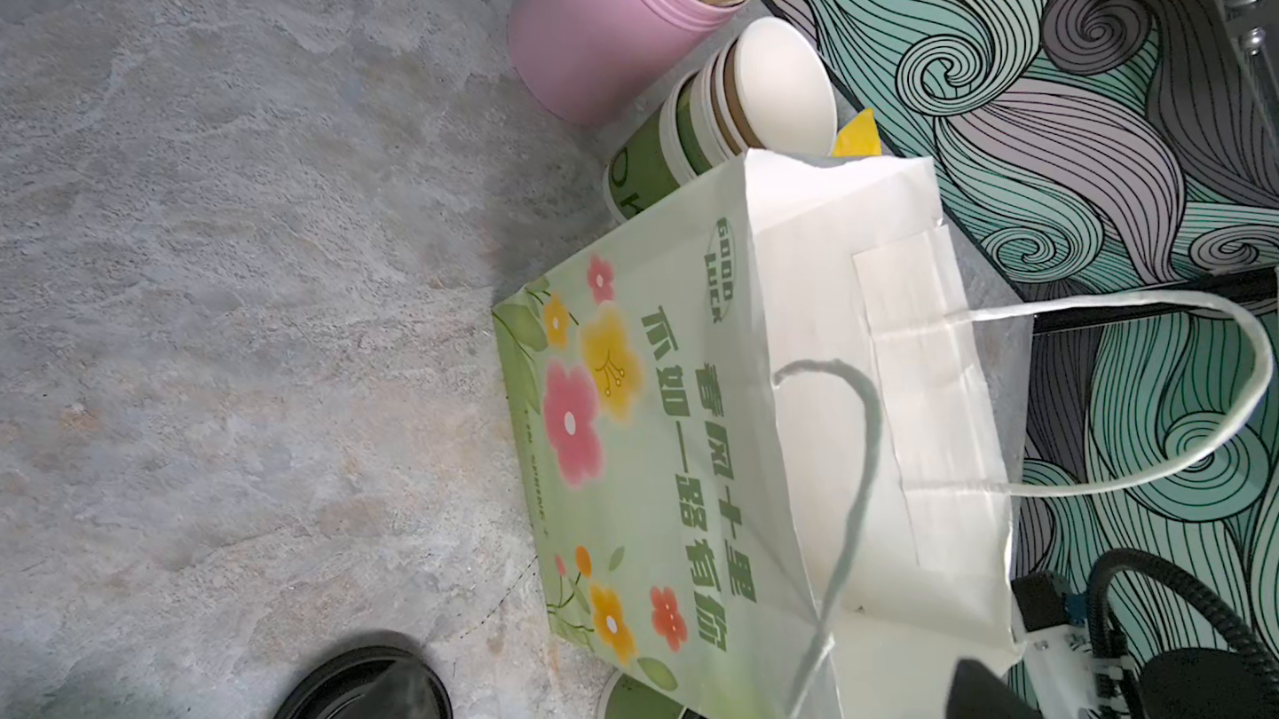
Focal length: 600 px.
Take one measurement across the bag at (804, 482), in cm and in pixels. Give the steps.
Physical size ~ 23.3 cm
Endpoints: (682, 703), (946, 228)
Size in the image = sqrt((946 - 682)**2 + (703 - 228)**2) = 543 px
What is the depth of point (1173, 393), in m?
0.822
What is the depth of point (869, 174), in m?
0.257
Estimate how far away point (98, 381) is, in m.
0.283
